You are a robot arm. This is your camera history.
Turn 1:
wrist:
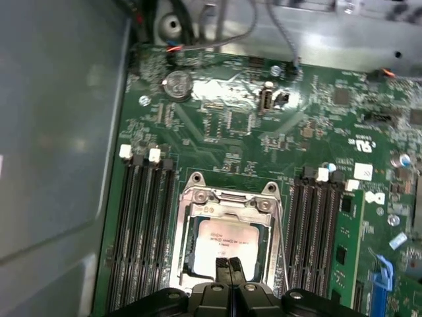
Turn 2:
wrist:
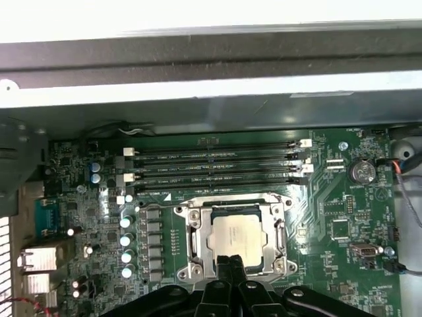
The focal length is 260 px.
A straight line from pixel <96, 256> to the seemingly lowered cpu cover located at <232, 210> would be 4.8 in long.
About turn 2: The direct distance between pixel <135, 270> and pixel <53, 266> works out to 2.4 in.
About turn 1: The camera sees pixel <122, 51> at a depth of 7.4 in.
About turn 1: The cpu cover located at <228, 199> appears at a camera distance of 7.4 in.
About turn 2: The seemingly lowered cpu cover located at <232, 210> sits 8.6 in from the camera.
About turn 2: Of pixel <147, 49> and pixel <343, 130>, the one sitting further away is pixel <343, 130>.
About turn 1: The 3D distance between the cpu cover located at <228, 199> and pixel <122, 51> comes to 5.2 in.
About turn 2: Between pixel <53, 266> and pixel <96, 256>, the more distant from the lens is pixel <96, 256>.
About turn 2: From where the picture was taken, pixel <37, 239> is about 8.1 in away.
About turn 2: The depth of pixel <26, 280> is 7.5 in.
